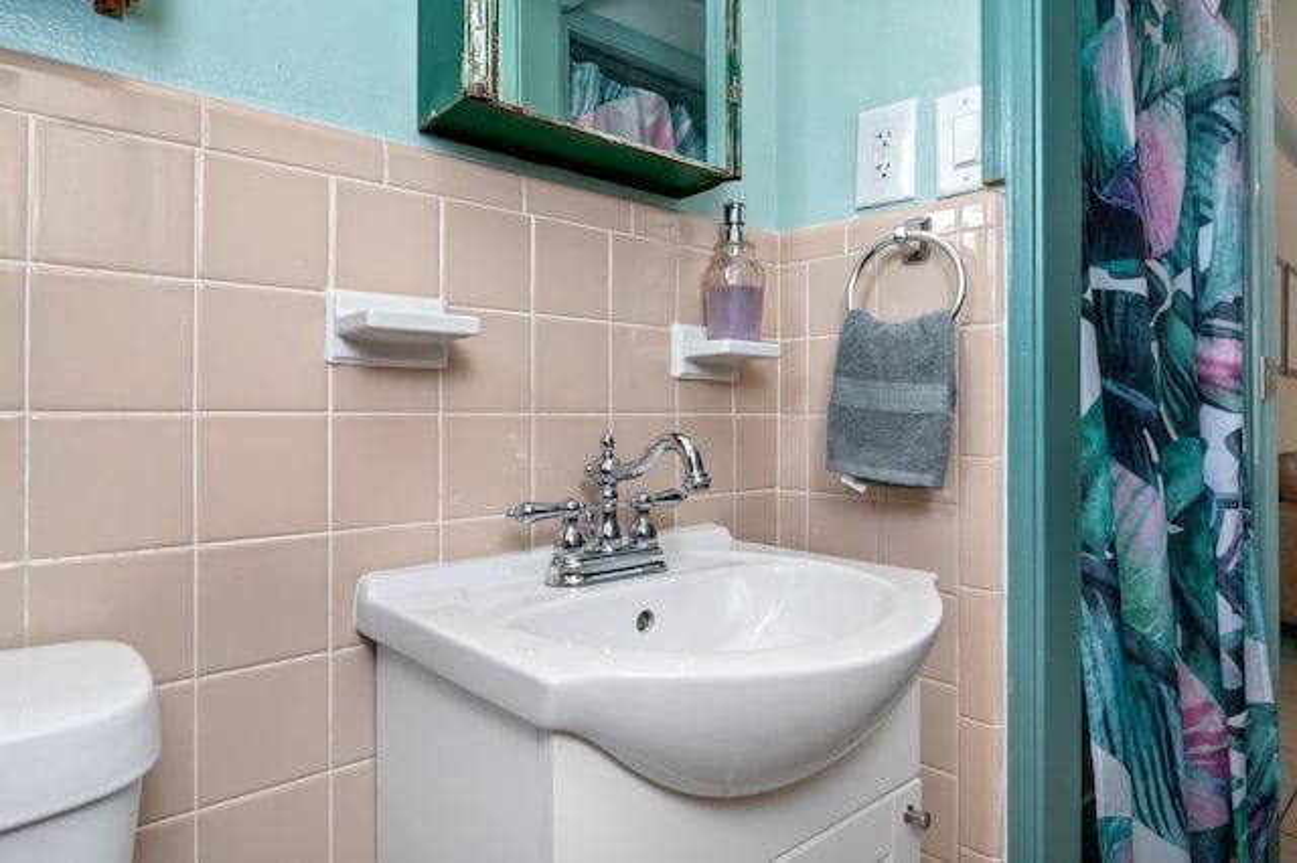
Could you tell me how long the white switch plate at (x=959, y=142) is in the real world?
Answer:
4.3 in.
Determine the physical width of the gray hand towel.
Answer:
6.7 in.
please estimate depth for the chrome towel ring
Answer:
37.0 in.
